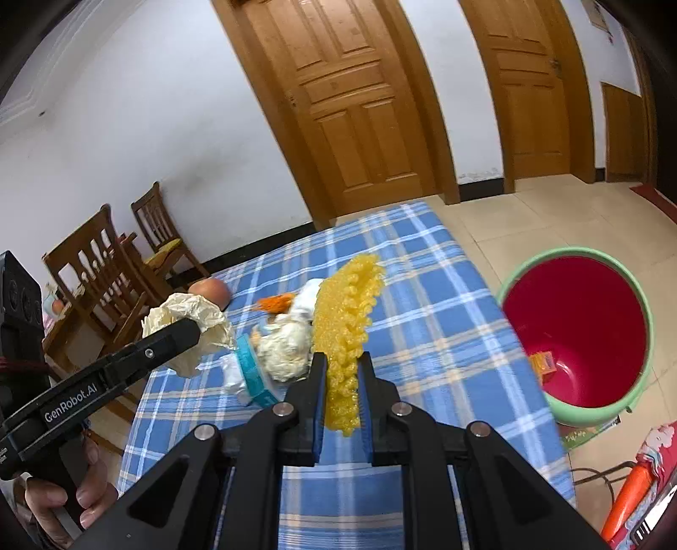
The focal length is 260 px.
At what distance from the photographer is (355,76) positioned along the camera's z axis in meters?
1.204

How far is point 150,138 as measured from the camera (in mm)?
1217

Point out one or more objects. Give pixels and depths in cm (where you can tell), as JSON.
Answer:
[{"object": "yellow foam net", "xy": [347, 313]}, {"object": "small orange box", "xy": [543, 366], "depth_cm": 35.0}]

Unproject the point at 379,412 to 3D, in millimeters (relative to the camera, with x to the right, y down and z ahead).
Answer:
(13, 39, 79)

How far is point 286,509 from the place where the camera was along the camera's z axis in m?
0.164

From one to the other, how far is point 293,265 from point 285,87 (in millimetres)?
1560

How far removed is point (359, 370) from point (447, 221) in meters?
1.530

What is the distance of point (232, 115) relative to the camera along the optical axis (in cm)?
119.5

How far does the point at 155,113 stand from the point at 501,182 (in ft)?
7.860

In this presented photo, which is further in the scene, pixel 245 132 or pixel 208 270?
pixel 208 270

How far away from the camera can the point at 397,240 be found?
1.280 feet

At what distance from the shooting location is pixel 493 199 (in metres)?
1.419

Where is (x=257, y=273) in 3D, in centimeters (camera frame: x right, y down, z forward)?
(-15.7, -4.0, 48.3)

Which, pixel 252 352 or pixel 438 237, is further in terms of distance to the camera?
pixel 438 237

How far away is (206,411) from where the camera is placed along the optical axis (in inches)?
10.79

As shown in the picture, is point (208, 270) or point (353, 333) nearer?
point (353, 333)

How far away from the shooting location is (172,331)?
0.416 feet

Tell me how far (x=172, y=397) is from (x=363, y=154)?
1.730 metres
